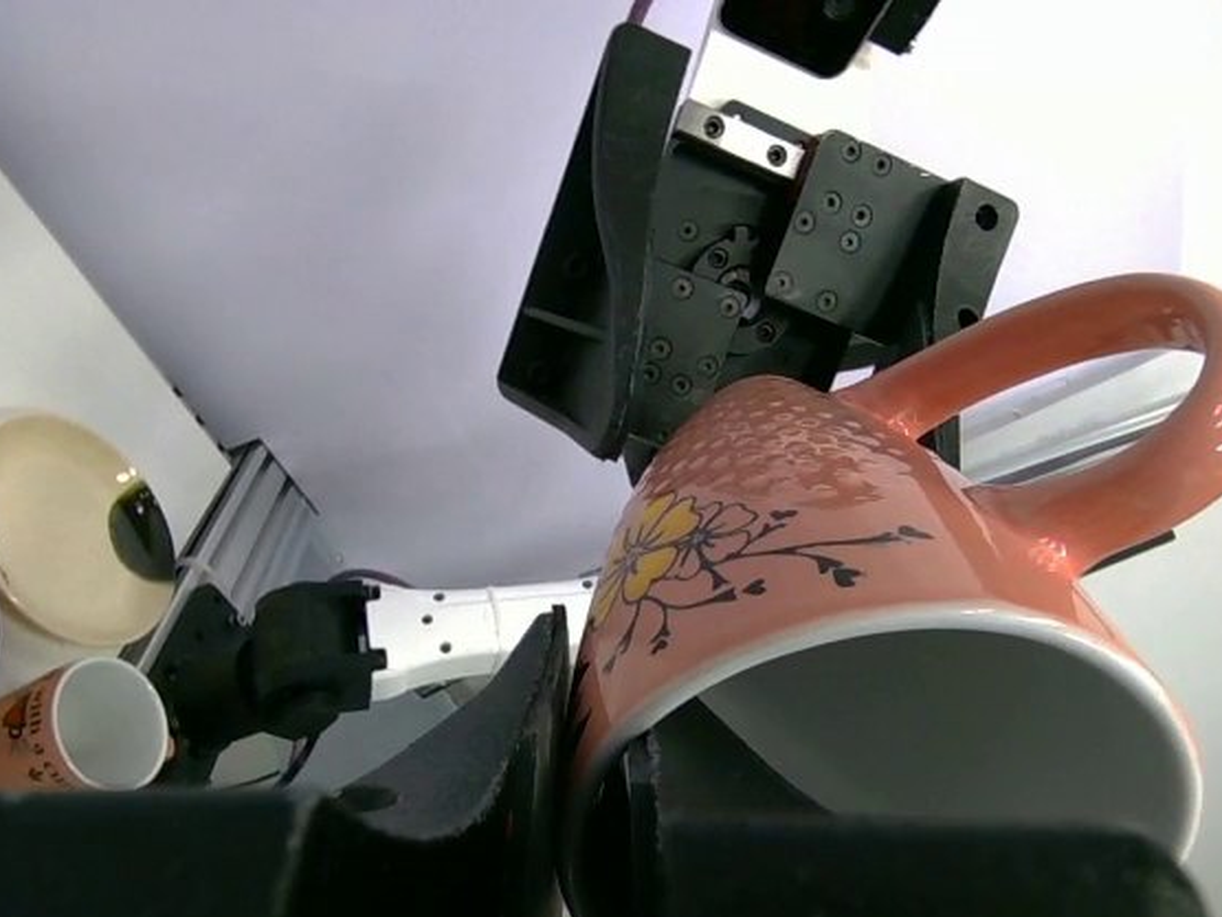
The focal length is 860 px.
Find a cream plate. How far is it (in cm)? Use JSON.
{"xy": [64, 522], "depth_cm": 53.4}
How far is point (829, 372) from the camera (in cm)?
26.5
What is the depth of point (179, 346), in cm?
72.5
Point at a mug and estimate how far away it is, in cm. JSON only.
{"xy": [886, 621], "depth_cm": 8.9}
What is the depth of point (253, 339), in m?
0.729
